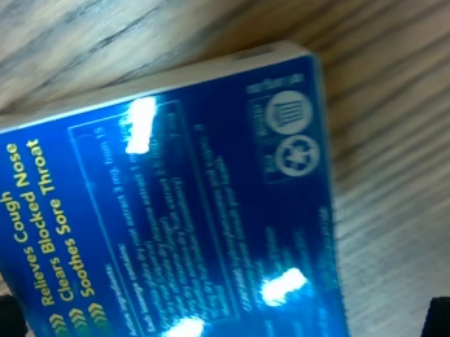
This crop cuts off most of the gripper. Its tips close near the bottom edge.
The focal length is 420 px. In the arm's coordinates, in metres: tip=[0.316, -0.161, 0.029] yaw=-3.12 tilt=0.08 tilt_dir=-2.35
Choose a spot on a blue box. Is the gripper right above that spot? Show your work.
Blue box: at (145, 196)
Spot straight below the gripper: (216, 305)
Offset right in the picture ≈ -0.014 m
Offset up in the picture ≈ 0.027 m
Picture right, in the arm's axes = (cos(yaw), sin(yaw)) = (cos(-3.12), sin(-3.12)) = (-1.000, -0.022)
Picture up, in the arm's axes = (-sin(yaw), cos(yaw)) = (0.022, -1.000)
Move = offset right × picture right + offset up × picture up = -0.014 × (-1.000, -0.022) + 0.027 × (0.022, -1.000) = (0.015, -0.027) m
New position = tip + move = (0.316, -0.161) + (0.015, -0.027) = (0.331, -0.188) m
Distance to move = √(0.015² + (-0.027)²) = 0.031 m
Lined up (within 0.02 m)? 0.031 ≥ 0.02, so no
